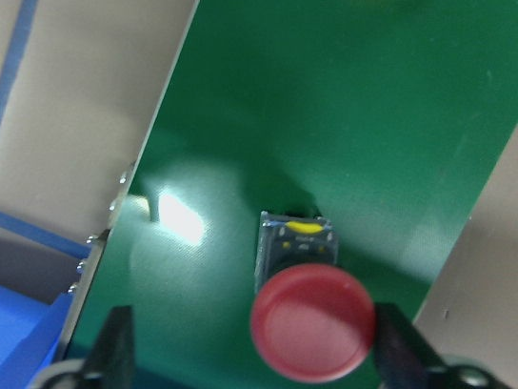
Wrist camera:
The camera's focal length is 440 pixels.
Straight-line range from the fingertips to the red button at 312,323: 0.9 inches.
